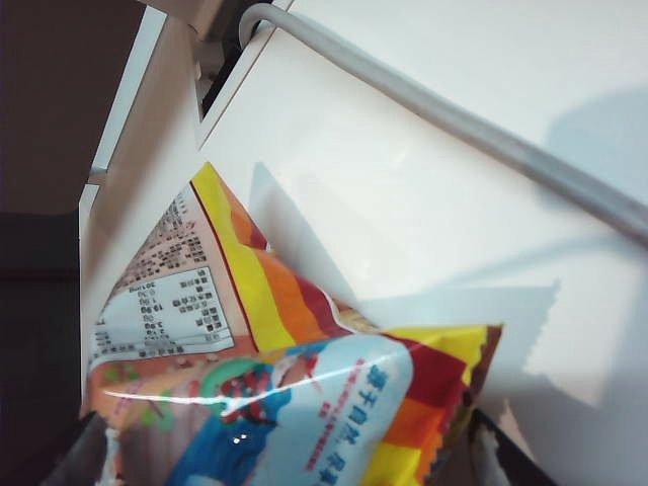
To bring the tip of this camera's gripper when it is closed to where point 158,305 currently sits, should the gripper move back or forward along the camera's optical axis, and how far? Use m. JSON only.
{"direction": "forward", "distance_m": 0.050}

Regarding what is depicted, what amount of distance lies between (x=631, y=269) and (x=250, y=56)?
222 mm

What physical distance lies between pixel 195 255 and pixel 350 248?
5.8 cm

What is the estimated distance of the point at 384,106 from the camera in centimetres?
16.7

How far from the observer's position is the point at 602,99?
0.106 meters

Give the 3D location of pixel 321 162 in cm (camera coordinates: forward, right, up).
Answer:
(19.9, -0.4, 3.4)

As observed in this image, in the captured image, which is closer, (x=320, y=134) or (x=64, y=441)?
(x=64, y=441)

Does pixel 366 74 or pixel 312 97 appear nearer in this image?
pixel 366 74

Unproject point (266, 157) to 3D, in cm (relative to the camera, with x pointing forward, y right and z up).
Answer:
(23.9, -3.3, 4.4)

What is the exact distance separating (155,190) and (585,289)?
37.3 cm

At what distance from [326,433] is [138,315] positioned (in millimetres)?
78

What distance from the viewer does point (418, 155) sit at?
0.152 meters

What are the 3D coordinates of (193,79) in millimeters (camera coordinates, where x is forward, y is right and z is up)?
(338, -99, 118)

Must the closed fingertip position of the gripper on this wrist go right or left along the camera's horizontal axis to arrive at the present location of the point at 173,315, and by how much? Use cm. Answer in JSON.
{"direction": "left", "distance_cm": 4.0}

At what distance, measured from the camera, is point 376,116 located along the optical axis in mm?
171

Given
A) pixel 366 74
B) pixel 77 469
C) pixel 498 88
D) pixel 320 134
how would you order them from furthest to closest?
pixel 320 134, pixel 366 74, pixel 498 88, pixel 77 469

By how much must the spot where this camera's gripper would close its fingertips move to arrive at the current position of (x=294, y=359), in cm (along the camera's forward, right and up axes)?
(0.5, 0.1, 1.1)

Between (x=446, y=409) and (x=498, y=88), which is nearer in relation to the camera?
(x=446, y=409)

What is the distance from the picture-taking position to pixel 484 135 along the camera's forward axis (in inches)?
5.11

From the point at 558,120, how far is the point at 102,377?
131 mm

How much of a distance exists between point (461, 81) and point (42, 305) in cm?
296.4

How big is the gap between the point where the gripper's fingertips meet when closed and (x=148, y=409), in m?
0.034

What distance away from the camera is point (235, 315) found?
14.7 centimetres

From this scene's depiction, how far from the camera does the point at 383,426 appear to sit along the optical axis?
9.1 cm

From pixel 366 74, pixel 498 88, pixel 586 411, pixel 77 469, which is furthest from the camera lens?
pixel 366 74

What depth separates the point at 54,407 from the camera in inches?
96.45

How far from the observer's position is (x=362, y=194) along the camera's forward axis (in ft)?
0.572
